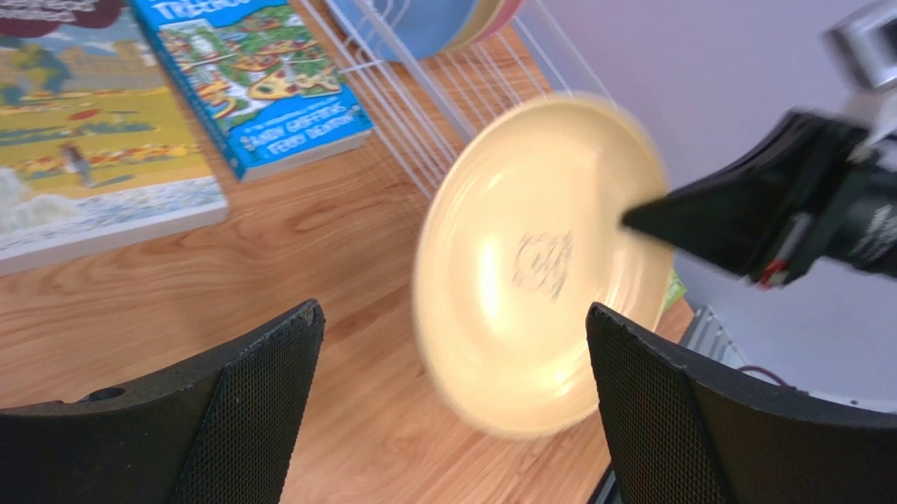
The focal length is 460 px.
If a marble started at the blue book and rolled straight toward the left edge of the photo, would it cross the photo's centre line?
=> no
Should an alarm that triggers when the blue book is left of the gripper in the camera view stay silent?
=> no
